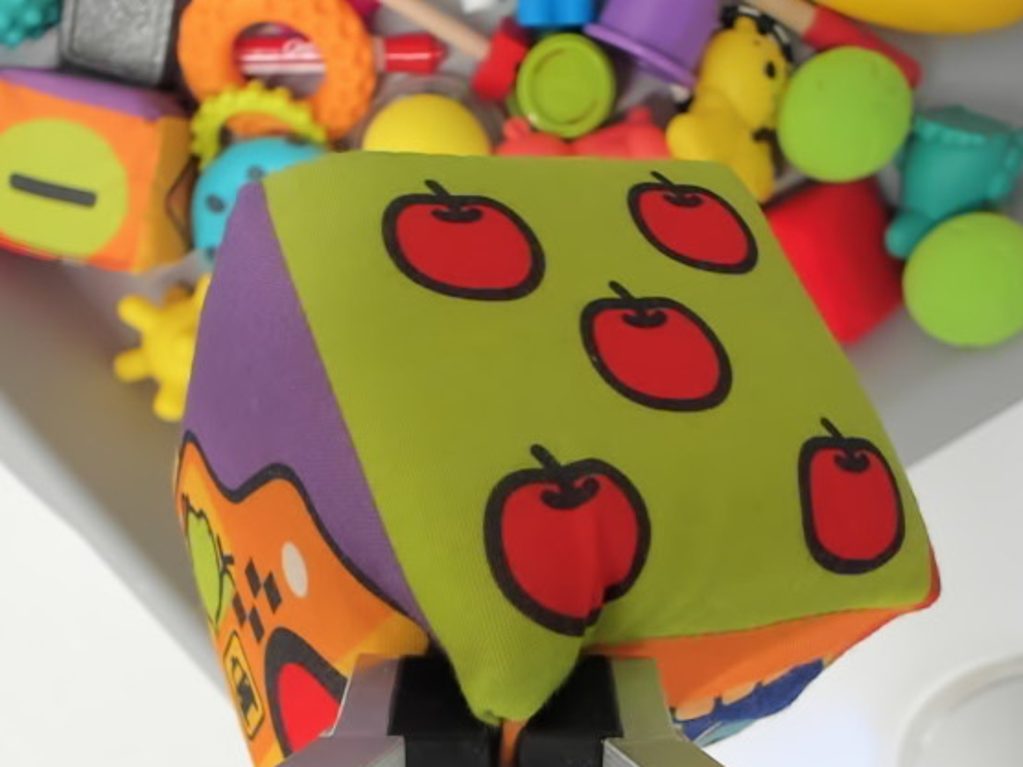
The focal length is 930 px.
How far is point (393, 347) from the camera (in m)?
0.115
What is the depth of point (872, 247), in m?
0.459
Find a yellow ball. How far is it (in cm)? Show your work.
Pixel: (417, 124)
Endpoints: (369, 124), (480, 124)
Size in the image = 480 − 369 = 111 px
Actual size ≈ 5.1 cm
Depth = focal length × actual size / size in the image = 930 × 5.1 / 111 = 42.7 cm
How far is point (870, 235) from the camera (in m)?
0.459
